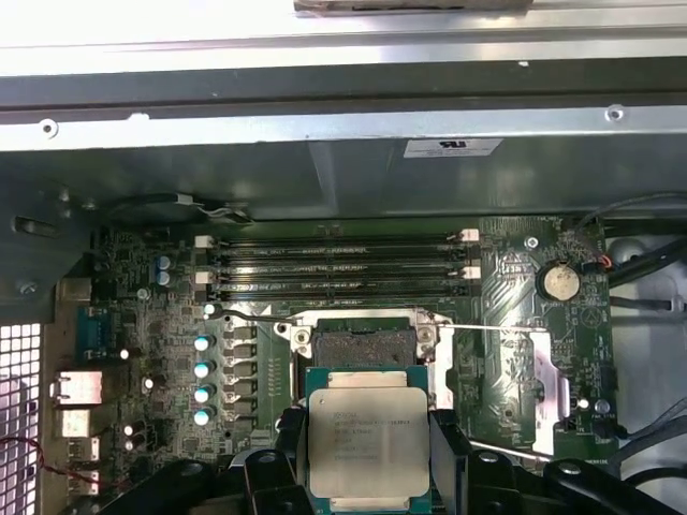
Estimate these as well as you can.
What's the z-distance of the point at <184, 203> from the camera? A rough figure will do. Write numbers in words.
Twenty-one centimetres.

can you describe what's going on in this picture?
a black gripper is holding a silver-topped processor over a green motherboard inside an open metal computer case. there are long dark memory slots near the top of the board, a round coin battery on the right, and black cables along the right side.

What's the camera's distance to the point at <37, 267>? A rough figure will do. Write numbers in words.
Eighteen centimetres.

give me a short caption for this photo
gripper holding a cpu above a motherboard

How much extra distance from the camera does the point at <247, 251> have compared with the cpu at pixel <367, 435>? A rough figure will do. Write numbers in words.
Ten centimetres.

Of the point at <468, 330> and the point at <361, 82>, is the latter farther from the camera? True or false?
False.

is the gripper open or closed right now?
it's closed on the sides of a processor.

